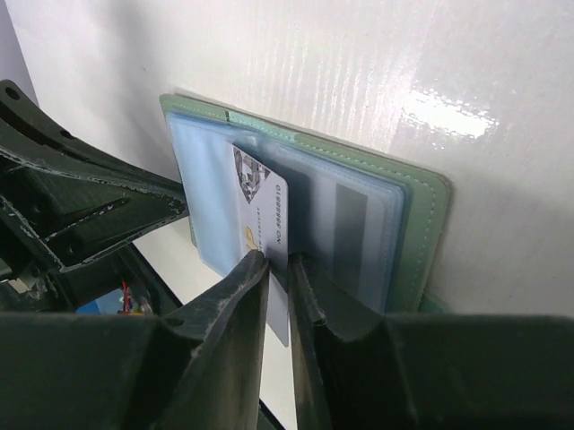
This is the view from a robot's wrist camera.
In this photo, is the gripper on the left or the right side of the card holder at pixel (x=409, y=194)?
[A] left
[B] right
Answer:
A
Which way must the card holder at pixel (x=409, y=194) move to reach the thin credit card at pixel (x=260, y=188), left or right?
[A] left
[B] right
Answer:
A
